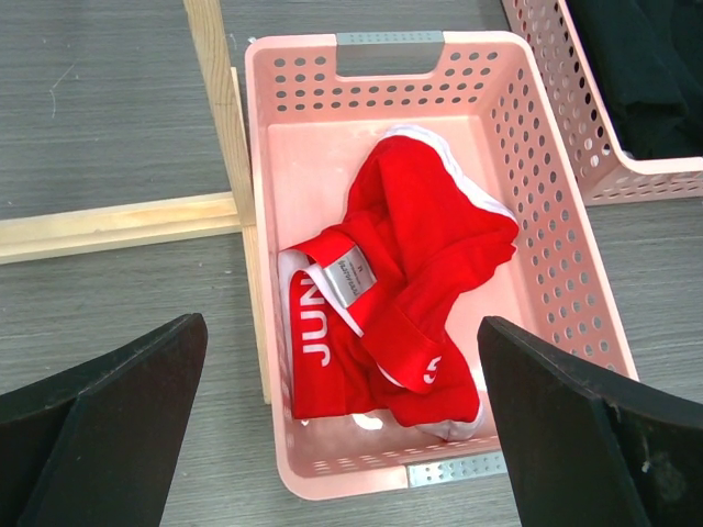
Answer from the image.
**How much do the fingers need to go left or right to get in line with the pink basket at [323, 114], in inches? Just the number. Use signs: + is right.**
-0.6

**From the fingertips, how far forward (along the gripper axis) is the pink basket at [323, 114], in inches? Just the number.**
10.7

